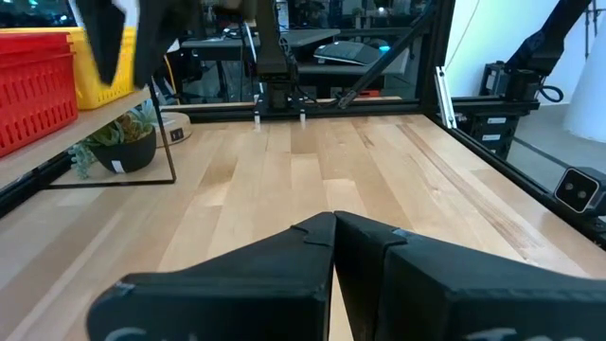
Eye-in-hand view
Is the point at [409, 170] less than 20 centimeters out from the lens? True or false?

False.

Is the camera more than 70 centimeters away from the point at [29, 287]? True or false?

False.

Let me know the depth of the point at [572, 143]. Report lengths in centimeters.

295 centimeters.

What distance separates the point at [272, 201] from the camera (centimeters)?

44 centimeters.

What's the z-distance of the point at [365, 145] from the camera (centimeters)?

62 centimeters.

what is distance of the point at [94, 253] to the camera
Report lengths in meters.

0.34 meters.

